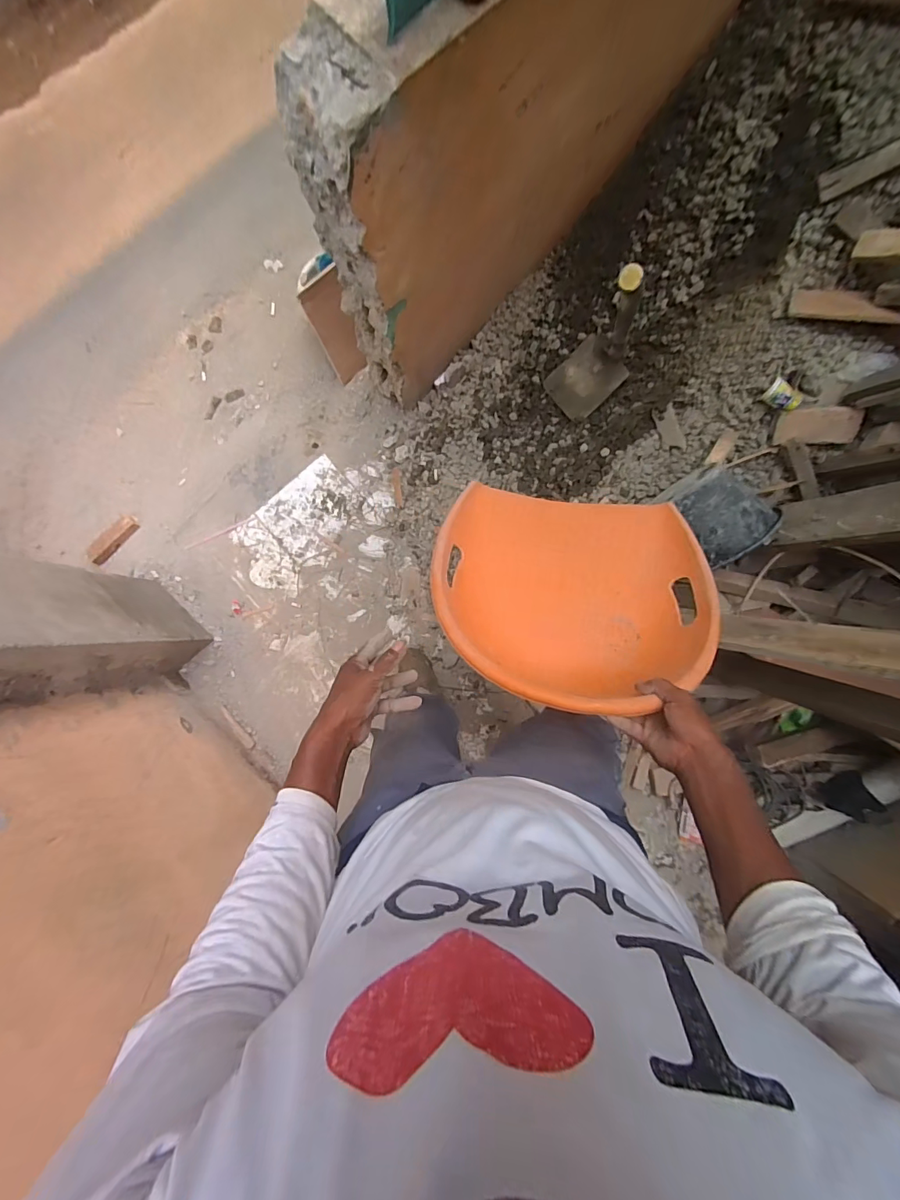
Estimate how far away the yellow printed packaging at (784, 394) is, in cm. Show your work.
Opposite edges: (770, 385), (797, 408)
Physical span ≈ 9.0 cm
Apparent span = √((797 − 770)² + (408 − 385)²) = 35 px
Focal length ≈ 450 px
Depth = focal length × physical span / apparent span = 450 × 9.0 / 35 = 115.7 cm
